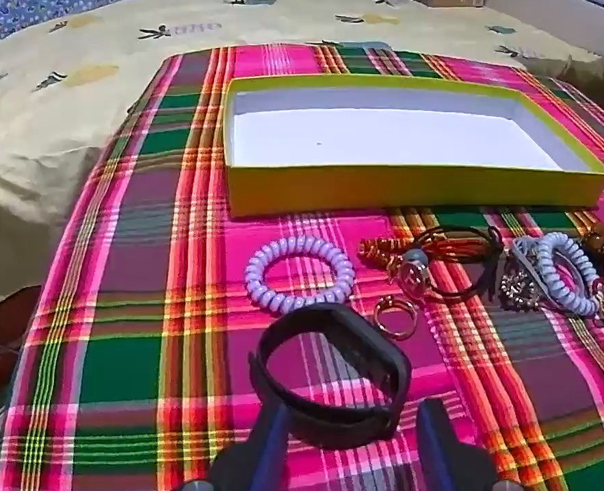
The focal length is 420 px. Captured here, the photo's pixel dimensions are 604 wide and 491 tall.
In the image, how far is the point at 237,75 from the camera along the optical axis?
16.77 inches

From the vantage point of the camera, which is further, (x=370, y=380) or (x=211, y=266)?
(x=211, y=266)

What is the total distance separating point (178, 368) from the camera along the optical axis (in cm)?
17.0

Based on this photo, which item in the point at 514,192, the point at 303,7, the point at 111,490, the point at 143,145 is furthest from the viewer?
the point at 303,7

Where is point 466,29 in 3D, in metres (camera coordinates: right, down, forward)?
(0.458, -0.656, 1.063)

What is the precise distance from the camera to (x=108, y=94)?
0.579 meters

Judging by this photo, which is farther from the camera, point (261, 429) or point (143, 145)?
point (143, 145)

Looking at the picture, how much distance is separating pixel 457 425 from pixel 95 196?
257 millimetres

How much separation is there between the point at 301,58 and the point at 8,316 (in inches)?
23.68

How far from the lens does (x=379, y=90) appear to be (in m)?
0.355

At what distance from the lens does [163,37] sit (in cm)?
84.6

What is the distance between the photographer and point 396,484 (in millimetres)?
133

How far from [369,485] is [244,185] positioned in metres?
0.165

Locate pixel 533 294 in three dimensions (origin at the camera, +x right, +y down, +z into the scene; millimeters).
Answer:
(125, 24, 203)

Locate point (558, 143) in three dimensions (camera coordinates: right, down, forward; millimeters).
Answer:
(224, -99, 318)

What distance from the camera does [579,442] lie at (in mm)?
140

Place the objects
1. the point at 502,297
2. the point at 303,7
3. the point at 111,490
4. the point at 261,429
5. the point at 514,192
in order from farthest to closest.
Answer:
the point at 303,7 → the point at 514,192 → the point at 502,297 → the point at 111,490 → the point at 261,429

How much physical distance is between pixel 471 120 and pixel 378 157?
13.3 centimetres

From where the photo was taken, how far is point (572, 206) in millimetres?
275

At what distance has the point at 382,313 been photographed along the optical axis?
19.7cm

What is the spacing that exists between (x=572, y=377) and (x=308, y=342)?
130mm

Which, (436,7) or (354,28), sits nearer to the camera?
(354,28)

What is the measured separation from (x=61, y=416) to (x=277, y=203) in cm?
16.0
